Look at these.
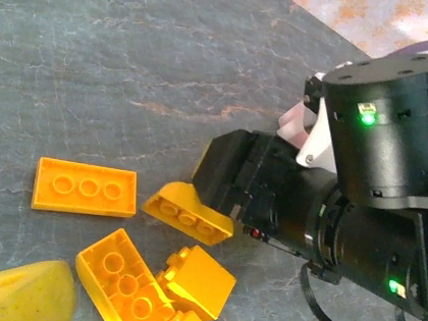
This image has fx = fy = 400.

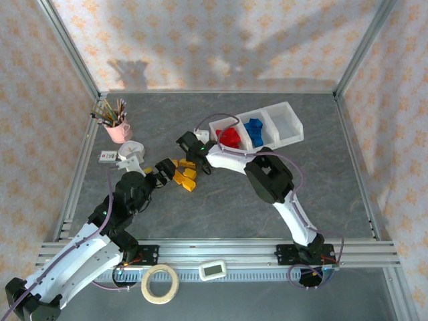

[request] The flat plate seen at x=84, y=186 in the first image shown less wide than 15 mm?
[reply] no
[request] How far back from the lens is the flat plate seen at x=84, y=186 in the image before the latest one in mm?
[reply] 264
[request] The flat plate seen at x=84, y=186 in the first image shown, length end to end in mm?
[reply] 65
